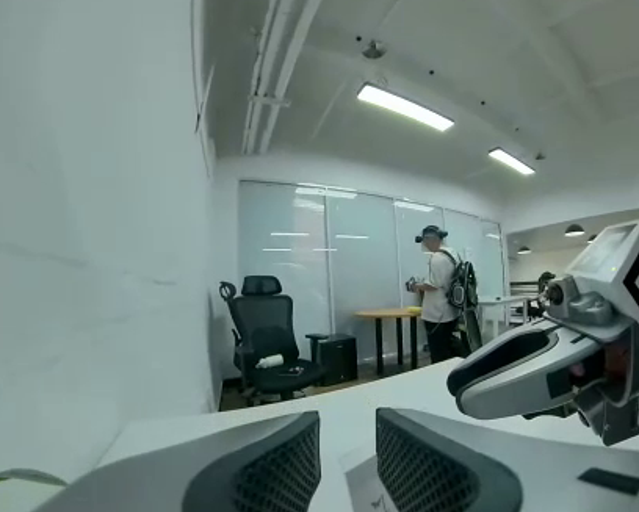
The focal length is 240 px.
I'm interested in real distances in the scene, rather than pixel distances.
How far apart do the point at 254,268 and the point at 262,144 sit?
1.400 m

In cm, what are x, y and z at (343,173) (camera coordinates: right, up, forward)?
(31.3, 112.9, 318.3)

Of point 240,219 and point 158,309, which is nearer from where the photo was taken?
point 158,309

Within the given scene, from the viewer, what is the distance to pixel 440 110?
9.546 ft

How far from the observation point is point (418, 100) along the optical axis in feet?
9.180

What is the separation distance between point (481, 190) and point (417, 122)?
2273 mm

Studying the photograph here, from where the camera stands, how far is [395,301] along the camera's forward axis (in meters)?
3.180

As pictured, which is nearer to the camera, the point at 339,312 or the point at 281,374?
the point at 281,374

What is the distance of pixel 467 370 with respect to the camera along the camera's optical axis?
14.0cm

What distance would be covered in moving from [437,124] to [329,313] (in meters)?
2.573

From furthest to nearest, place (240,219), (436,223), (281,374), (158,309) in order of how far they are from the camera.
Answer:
1. (436,223)
2. (240,219)
3. (281,374)
4. (158,309)

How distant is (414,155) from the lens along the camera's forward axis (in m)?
3.671

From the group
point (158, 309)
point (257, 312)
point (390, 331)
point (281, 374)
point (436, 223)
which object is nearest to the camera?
point (158, 309)

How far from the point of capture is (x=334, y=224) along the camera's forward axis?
9.941 feet

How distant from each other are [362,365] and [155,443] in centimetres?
286.3

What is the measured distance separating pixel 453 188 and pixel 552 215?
7.485 ft

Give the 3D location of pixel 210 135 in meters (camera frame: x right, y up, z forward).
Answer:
(-1.018, 1.148, 2.098)

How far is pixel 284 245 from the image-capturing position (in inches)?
109.43

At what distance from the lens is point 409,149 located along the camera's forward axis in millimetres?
3648

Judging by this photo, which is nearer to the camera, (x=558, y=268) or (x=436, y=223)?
(x=436, y=223)

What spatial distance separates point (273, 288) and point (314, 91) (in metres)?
2.465

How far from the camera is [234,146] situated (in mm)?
2715

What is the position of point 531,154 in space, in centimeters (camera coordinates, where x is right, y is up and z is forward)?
(395.2, 216.3, 347.2)
